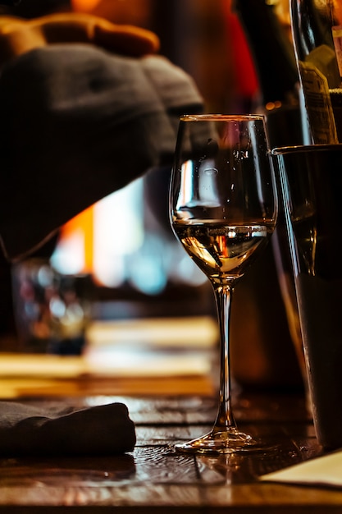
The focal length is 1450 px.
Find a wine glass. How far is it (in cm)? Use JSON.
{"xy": [221, 230], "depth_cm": 93.6}
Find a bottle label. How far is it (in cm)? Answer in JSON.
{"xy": [318, 104], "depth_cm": 96.7}
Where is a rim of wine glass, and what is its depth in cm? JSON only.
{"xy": [221, 117], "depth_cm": 95.3}
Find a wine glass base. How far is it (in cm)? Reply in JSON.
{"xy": [223, 443], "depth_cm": 94.4}
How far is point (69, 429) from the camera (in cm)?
92.6
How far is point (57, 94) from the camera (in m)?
1.225
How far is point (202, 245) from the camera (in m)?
0.939
